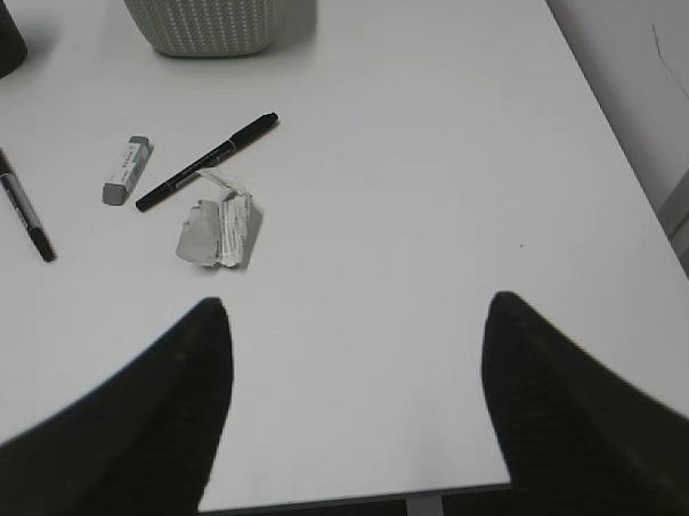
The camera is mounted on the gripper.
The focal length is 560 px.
Along the gripper's pointing direction, how far is the fingertip plane from the pen holder located at column 203, row 14?
A. 41.6 centimetres B. 29.6 centimetres C. 21.0 centimetres
Answer:
A
Could you tell me the side and height adjustment to line the gripper up with the pen holder located at column 203, row 14?
A. right: 12.7 centimetres / down: 3.6 centimetres B. left: 12.7 centimetres / down: 3.6 centimetres C. right: 12.7 centimetres / up: 3.6 centimetres D. left: 12.7 centimetres / up: 3.6 centimetres
Answer:
D
